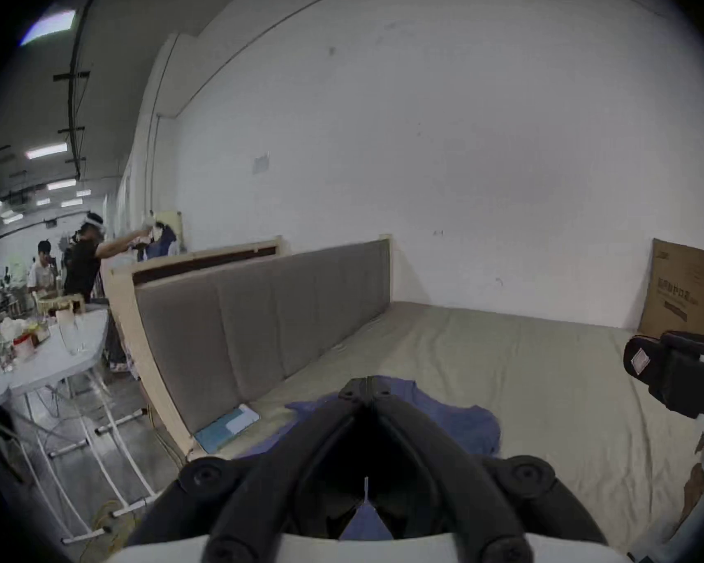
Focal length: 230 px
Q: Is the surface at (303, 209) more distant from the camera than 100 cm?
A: yes
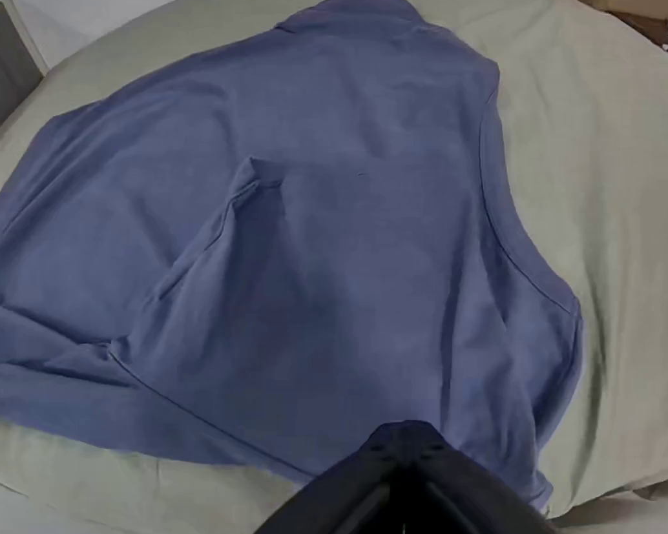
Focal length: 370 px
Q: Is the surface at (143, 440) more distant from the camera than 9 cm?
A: yes
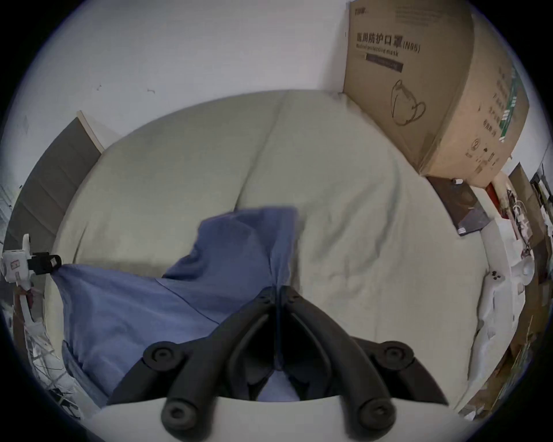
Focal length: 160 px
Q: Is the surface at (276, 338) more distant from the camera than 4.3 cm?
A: yes
